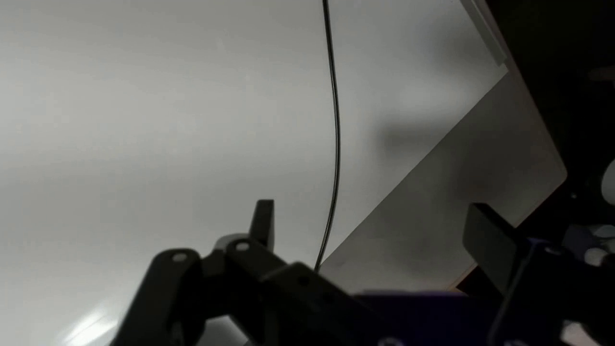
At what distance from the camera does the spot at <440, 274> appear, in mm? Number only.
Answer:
439
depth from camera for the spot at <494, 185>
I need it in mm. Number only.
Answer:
434
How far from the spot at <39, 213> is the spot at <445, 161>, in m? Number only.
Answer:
0.405
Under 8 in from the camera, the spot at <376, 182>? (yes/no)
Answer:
no
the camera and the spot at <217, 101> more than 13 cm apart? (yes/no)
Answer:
yes
